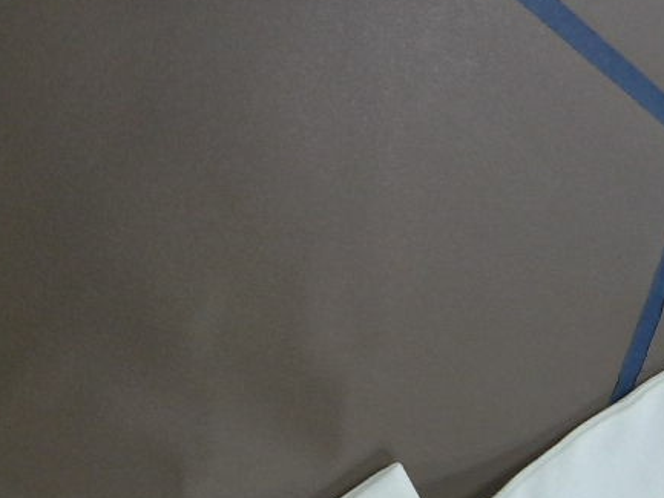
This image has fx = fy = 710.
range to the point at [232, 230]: 0.182 meters
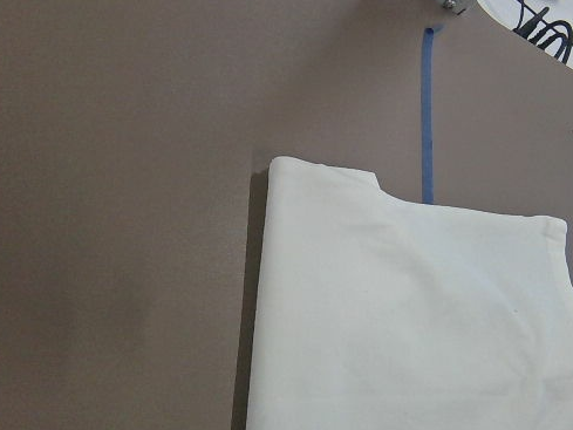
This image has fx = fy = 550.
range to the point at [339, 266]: 0.314 meters
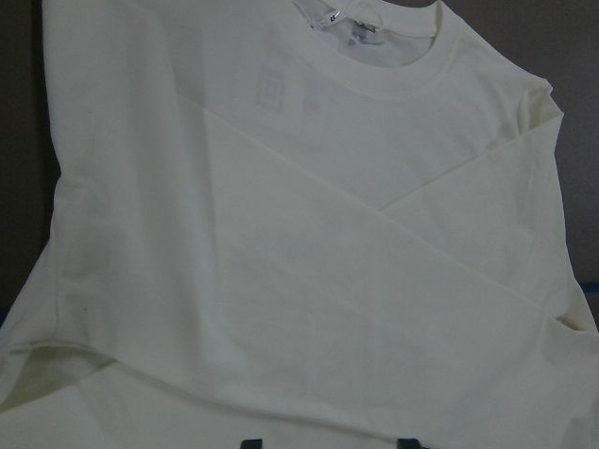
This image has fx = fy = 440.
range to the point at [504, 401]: 0.329 meters
